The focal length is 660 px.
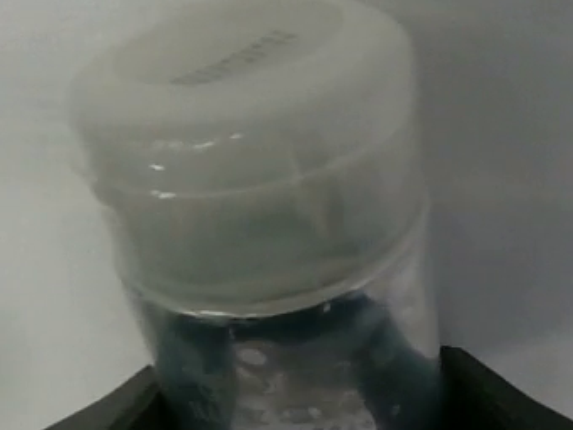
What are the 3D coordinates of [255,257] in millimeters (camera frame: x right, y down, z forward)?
(-4, 6, 95)

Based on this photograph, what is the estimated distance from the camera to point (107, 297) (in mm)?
141

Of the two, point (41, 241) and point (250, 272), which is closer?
point (250, 272)

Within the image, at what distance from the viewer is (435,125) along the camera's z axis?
0.393 ft

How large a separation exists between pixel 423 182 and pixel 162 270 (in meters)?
0.051

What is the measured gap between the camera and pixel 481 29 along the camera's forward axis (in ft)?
0.366

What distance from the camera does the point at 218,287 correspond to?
3.79 inches

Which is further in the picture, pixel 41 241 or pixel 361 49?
pixel 41 241

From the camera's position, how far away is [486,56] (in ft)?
0.372

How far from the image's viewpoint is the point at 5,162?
127mm

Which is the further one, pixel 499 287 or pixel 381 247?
pixel 499 287

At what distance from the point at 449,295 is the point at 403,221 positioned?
4.0 centimetres

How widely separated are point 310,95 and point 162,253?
1.22 inches

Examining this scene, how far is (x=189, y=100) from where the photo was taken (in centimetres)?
9.5

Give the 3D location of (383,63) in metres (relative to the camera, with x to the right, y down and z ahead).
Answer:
(0.015, -0.022, 0.100)

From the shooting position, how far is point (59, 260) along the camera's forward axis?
5.40 inches

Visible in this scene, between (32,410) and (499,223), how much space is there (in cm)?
11.7

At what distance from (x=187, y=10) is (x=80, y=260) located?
5.6 cm

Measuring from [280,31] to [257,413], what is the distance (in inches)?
2.36

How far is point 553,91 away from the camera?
0.380 ft

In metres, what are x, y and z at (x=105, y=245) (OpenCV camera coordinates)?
(-0.036, 0.006, 0.135)
